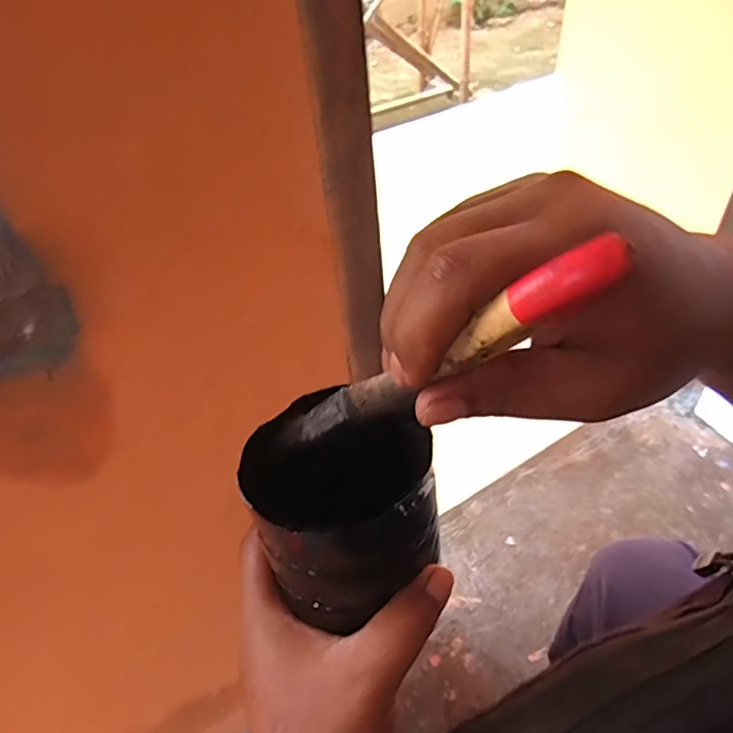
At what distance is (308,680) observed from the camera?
9.70 inches

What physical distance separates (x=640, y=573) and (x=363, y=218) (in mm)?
454

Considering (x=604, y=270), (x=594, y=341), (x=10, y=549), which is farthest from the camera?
(x=10, y=549)

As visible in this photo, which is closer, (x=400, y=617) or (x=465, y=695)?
(x=400, y=617)

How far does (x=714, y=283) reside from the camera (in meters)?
0.208

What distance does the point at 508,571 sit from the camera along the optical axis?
0.923m

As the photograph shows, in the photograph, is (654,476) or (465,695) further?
(654,476)

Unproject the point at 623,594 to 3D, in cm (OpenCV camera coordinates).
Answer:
(25.2, 22.4, 54.7)

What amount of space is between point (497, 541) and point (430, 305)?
2.890 feet

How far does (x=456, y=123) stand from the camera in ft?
5.536

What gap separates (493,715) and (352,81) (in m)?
0.351

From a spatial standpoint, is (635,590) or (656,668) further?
(635,590)

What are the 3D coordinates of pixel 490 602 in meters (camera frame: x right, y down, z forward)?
(0.201, 0.385, 0.907)

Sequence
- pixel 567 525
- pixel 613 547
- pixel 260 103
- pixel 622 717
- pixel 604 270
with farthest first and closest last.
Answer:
1. pixel 567 525
2. pixel 613 547
3. pixel 260 103
4. pixel 622 717
5. pixel 604 270

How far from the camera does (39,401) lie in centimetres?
35.0

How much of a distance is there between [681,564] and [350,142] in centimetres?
51.3

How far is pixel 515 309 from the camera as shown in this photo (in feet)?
0.494

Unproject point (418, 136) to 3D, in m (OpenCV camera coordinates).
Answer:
(0.166, -0.744, 1.800)

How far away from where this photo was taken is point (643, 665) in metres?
0.256

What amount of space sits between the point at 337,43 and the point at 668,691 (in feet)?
1.203

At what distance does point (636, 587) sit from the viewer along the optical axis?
543mm

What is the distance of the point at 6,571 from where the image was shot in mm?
407

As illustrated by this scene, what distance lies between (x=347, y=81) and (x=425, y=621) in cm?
30.0
